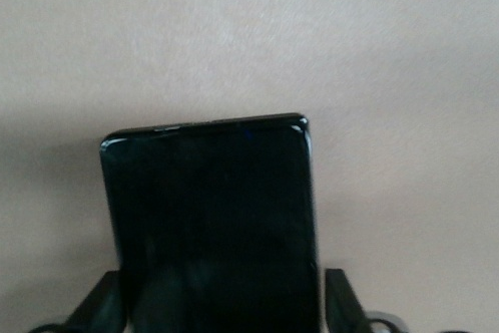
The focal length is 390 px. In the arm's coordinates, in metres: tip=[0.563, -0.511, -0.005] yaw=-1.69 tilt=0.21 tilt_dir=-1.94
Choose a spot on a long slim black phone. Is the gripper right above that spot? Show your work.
Long slim black phone: pixel (214, 231)
Going straight down, the gripper lands at: (227, 281)
Error right in the picture ≈ -0.007 m
Error up in the picture ≈ 0.032 m
Picture right, in the arm's axes = (cos(yaw), sin(yaw)) = (cos(-1.69), sin(-1.69)) = (-0.119, -0.993)
Picture up, in the arm's axes = (-sin(yaw), cos(yaw)) = (0.993, -0.119)
Move = error right × picture right + error up × picture up = -0.007 × (-0.119, -0.993) + 0.032 × (0.993, -0.119) = (0.033, 0.003) m
New position = tip + move = (0.563, -0.511) + (0.033, 0.003) = (0.596, -0.508) m
Length of the move = √(0.033² + 0.003²) = 0.033 m
Lined up (within 0.02 m)? 0.033 ≥ 0.02, so no
